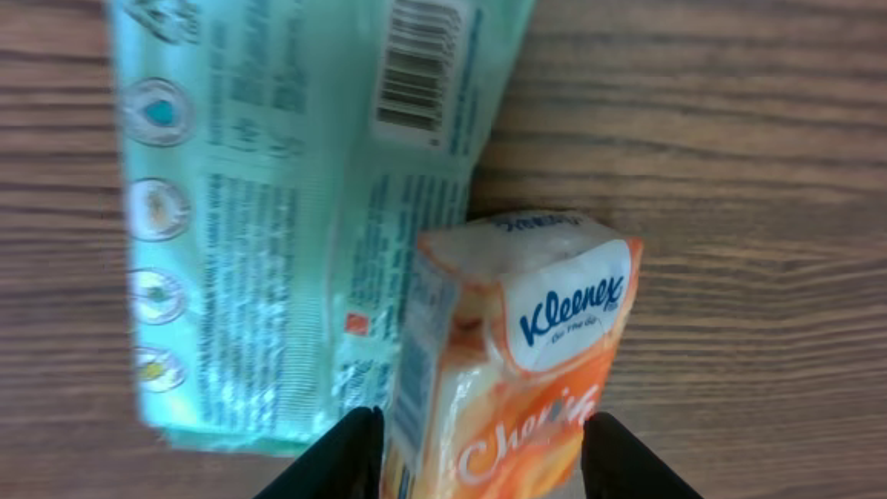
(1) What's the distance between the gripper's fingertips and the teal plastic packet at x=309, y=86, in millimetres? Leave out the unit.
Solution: 75
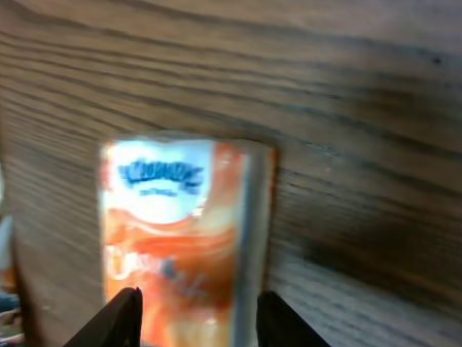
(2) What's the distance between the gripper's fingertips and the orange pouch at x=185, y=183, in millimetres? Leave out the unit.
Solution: 35
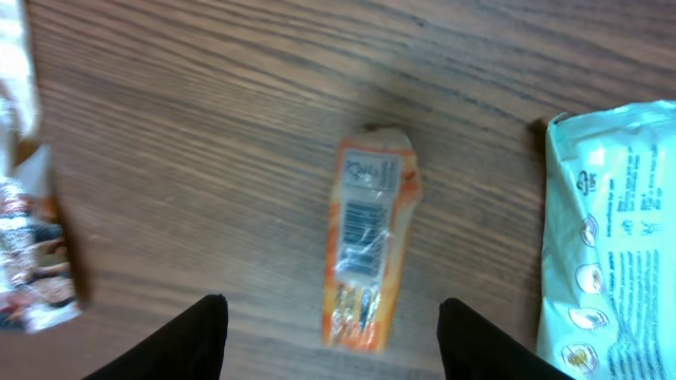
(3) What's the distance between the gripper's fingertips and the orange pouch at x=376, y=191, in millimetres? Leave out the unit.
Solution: 38
